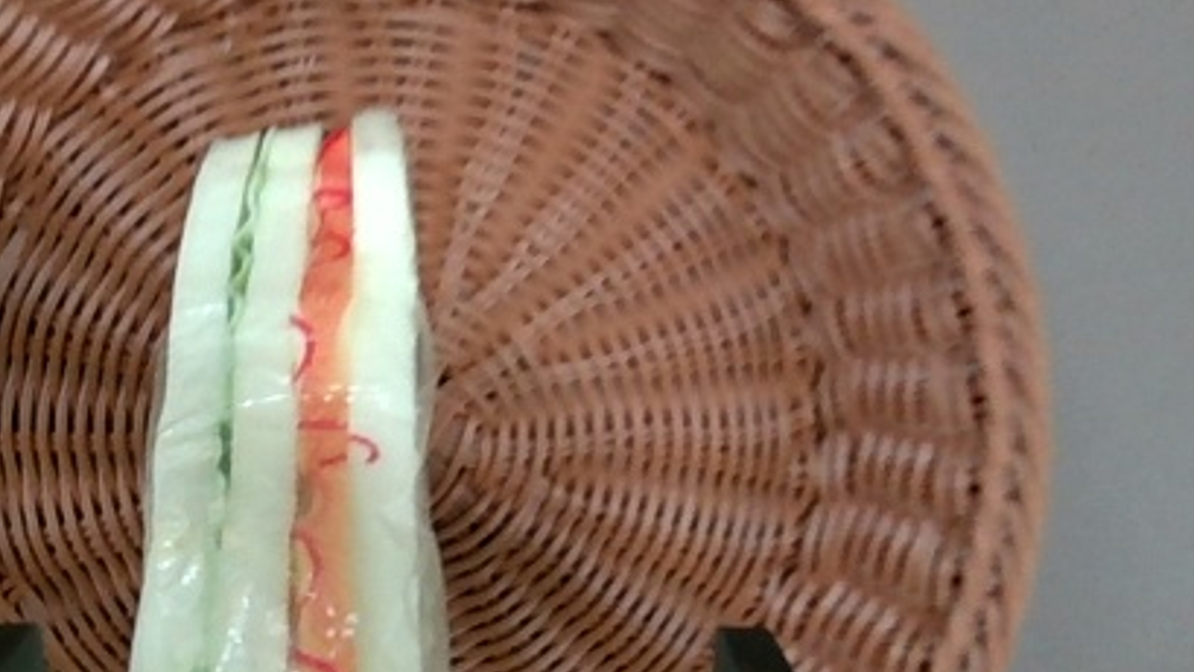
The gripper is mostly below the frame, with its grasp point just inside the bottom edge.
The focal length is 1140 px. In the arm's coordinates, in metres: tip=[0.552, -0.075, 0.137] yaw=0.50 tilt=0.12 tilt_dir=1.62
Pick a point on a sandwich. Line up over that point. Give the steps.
Sandwich: pixel (284, 477)
Where the gripper would land: (391, 580)
Error right in the picture ~ -0.019 m
Error up in the picture ~ 0.017 m
Picture right, in the arm's axes = (cos(yaw), sin(yaw)) = (cos(0.50), sin(0.50)) = (0.878, 0.479)
Picture up, in the arm's axes = (-sin(yaw), cos(yaw)) = (-0.479, 0.878)
Move = error right * picture right + error up * picture up = -0.019 * (0.878, 0.479) + 0.017 * (-0.479, 0.878) = (-0.025, 0.006) m
Goal = tip + move = (0.552, -0.075) + (-0.025, 0.006) = (0.527, -0.069) m
Distance to move = sqrt((-0.025)**2 + 0.006**2) = 0.026 m
Lined up to begin with (within 0.02 m)? 0.026 >= 0.02, so no
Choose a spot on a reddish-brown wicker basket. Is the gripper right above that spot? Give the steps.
Reddish-brown wicker basket: pixel (757, 241)
Where the gripper would land: (391, 580)
Error right in the picture ~ 0.091 m
Error up in the picture ~ 0.055 m
Picture right, in the arm's axes = (cos(yaw), sin(yaw)) = (cos(0.50), sin(0.50)) = (0.878, 0.479)
Picture up, in the arm's axes = (-sin(yaw), cos(yaw)) = (-0.479, 0.878)
Move = error right * picture right + error up * picture up = 0.091 * (0.878, 0.479) + 0.055 * (-0.479, 0.878) = (0.054, 0.092) m
Goal = tip + move = (0.552, -0.075) + (0.054, 0.092) = (0.606, 0.017) m
Distance to move = sqrt(0.054**2 + 0.092**2) = 0.107 m
Lined up (within 0.02 m)? 0.107 >= 0.02, so no
